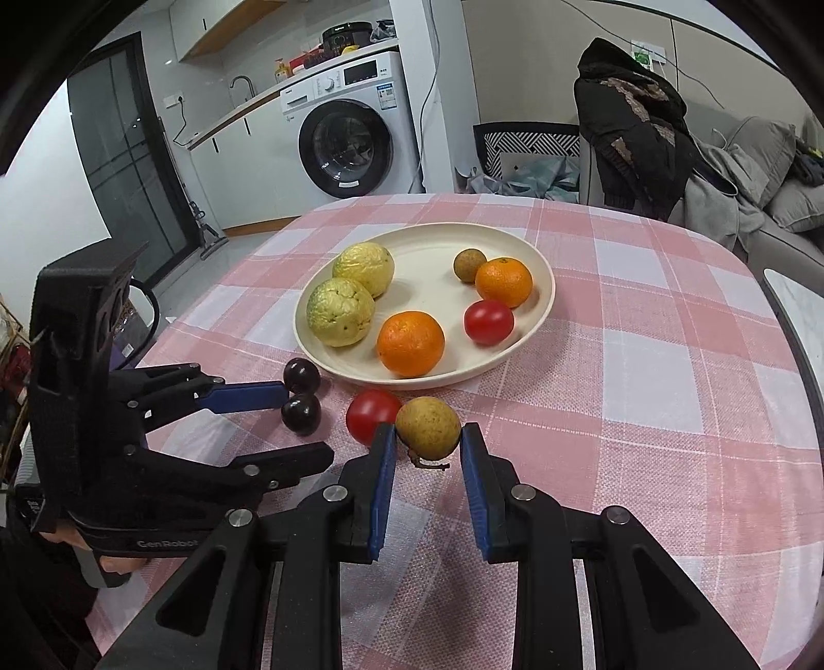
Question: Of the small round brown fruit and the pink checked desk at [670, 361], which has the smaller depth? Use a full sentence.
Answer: It looks like the small round brown fruit is nearer.

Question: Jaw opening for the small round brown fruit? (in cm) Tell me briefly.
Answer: The small round brown fruit: about 2.6cm.

